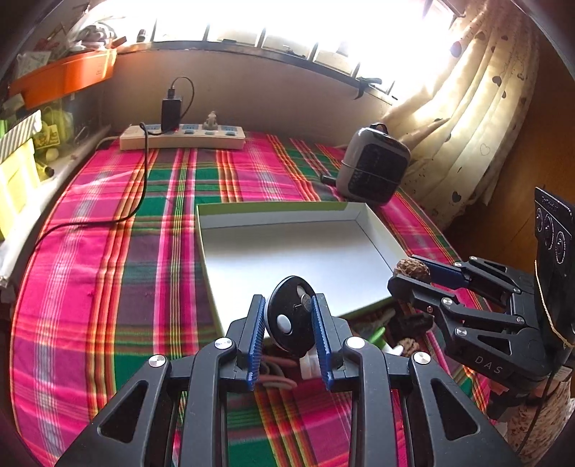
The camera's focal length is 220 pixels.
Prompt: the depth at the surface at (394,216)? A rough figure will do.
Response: Approximately 16 in.

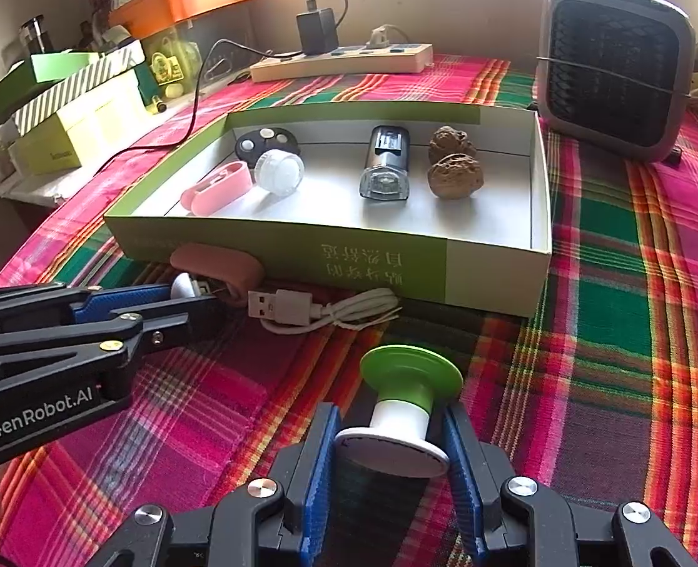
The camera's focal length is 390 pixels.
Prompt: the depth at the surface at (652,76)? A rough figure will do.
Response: Approximately 7 in.

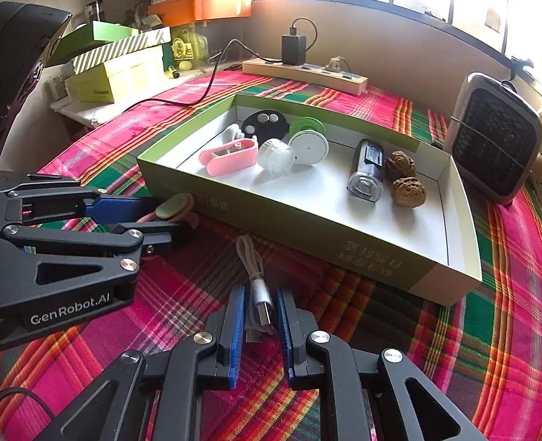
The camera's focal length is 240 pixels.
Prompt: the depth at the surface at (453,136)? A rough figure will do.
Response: Approximately 8 in.

